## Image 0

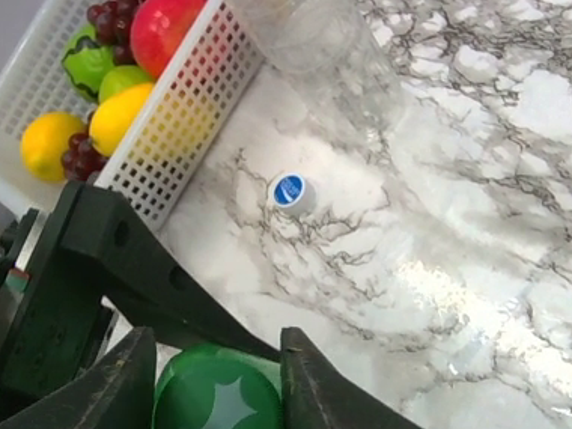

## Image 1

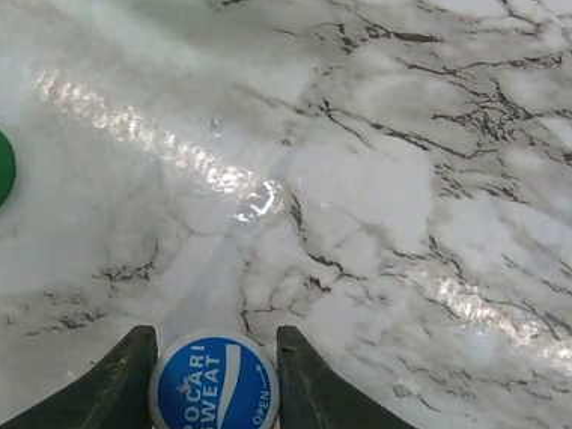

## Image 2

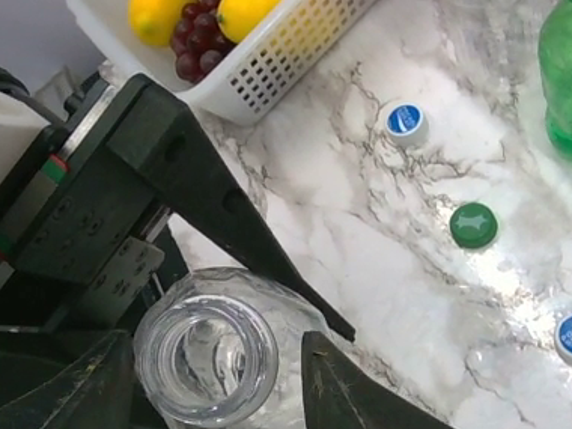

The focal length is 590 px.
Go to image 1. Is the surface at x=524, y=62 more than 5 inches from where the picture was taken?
Yes.
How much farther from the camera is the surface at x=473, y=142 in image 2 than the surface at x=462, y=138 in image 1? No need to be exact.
11 inches.
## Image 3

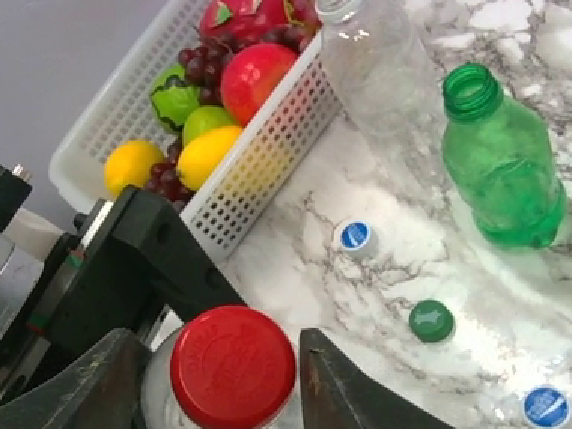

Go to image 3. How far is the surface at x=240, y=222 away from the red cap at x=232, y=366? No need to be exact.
17 inches.
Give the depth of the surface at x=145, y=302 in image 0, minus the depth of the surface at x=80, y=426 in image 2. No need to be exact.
4 inches.
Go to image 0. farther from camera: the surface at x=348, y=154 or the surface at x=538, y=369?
The surface at x=348, y=154.
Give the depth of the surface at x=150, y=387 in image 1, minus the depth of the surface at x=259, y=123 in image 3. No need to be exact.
-15 inches.
